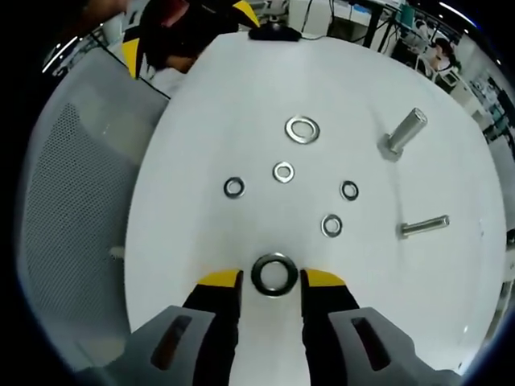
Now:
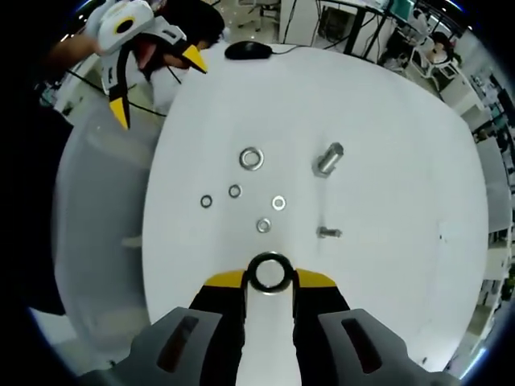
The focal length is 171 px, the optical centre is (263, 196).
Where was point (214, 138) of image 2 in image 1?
[245, 105]
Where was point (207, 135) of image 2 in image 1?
[234, 102]
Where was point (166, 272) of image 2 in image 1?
[161, 301]
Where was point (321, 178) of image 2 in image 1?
[390, 161]
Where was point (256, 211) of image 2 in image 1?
[314, 199]
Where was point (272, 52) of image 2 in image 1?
[301, 37]
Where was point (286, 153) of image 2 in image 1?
[345, 128]
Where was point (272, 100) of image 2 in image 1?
[313, 74]
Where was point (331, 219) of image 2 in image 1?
[407, 212]
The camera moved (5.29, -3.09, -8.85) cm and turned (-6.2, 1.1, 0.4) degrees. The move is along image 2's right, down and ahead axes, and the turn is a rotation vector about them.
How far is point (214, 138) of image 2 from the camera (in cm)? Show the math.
In image 1: (245, 105)
Lens distortion: too large to triangulate
Depth by eye ~ 25.2 cm
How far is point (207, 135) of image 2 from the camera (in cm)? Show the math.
In image 1: (234, 102)
Lens distortion: too large to triangulate
Depth by eye ~ 25.4 cm
